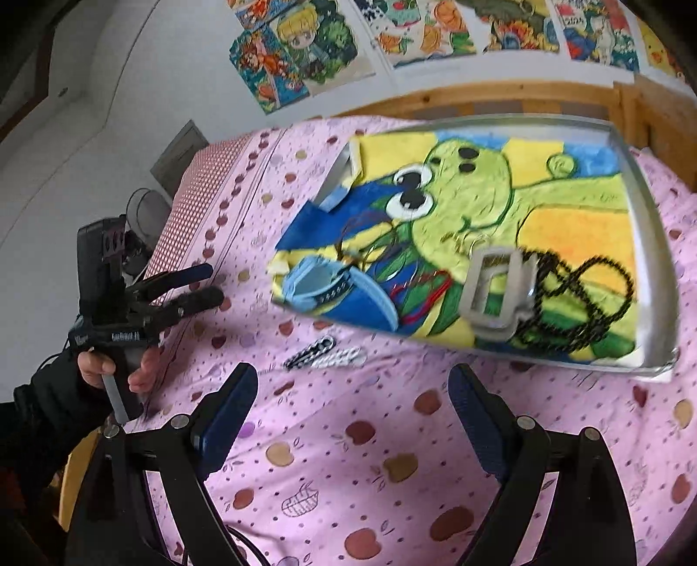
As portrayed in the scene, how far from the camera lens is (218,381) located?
235 millimetres

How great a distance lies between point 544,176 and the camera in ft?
0.620

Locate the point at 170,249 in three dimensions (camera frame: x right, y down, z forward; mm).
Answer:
(-283, -70, 350)

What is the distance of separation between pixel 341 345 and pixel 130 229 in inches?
81.26

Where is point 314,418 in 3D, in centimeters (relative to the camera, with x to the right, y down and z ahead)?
(-2.5, 8.7, 17.2)

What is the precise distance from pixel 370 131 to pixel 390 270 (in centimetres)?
25.0

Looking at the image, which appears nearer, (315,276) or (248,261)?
(315,276)

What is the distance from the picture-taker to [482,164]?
235 mm

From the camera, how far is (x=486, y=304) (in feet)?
0.572

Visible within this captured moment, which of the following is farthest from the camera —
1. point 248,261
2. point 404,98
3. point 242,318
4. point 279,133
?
point 404,98

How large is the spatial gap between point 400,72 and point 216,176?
628mm

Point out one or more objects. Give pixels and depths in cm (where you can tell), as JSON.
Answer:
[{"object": "blue watch", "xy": [318, 283], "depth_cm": 25.1}, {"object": "grey clip", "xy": [497, 292], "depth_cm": 17.7}, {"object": "metal tray", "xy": [654, 244]}, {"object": "black bead string", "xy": [584, 296]}]

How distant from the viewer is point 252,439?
180 mm

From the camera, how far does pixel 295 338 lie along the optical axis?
0.267 meters

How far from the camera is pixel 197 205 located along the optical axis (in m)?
0.371

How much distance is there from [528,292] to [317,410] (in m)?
0.163

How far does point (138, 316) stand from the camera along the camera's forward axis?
6.18 inches

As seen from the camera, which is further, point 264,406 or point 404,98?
point 404,98
